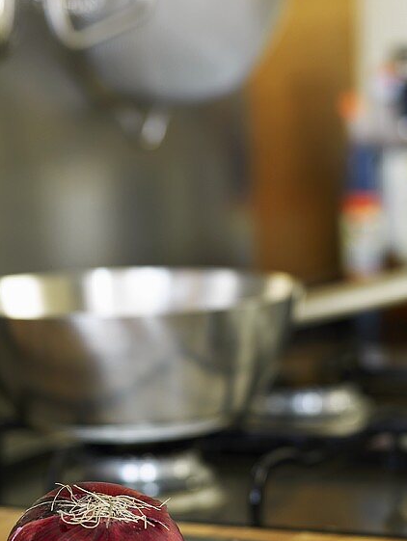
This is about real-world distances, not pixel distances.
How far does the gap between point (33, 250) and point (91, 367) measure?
13.2 inches

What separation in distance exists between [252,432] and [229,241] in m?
0.49

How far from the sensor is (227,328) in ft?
2.98

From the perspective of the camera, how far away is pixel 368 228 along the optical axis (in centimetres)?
157

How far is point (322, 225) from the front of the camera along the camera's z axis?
169 cm

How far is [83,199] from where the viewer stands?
127 centimetres

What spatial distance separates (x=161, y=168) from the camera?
4.53 feet

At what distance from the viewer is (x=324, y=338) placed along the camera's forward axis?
5.18 feet

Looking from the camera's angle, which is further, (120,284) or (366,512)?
(120,284)

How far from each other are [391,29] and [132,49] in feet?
2.16

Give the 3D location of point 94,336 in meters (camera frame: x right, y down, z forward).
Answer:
(-0.07, 0.04, 0.89)

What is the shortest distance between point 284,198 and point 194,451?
0.67 metres

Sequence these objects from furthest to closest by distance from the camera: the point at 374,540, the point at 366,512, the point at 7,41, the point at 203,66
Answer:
1. the point at 203,66
2. the point at 7,41
3. the point at 366,512
4. the point at 374,540

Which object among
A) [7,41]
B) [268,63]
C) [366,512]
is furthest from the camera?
[268,63]

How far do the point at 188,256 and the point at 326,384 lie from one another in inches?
12.2

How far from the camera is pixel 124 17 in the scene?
3.74 ft

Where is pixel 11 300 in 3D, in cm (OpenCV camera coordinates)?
(-16, 2, 107)

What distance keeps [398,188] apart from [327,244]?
0.13 meters

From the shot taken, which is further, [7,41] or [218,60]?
[218,60]

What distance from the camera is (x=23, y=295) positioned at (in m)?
1.07

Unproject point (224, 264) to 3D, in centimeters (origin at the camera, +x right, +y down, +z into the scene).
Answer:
(2, -1, 149)

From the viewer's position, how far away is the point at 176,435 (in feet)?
3.09

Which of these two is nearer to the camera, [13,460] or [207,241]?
[13,460]
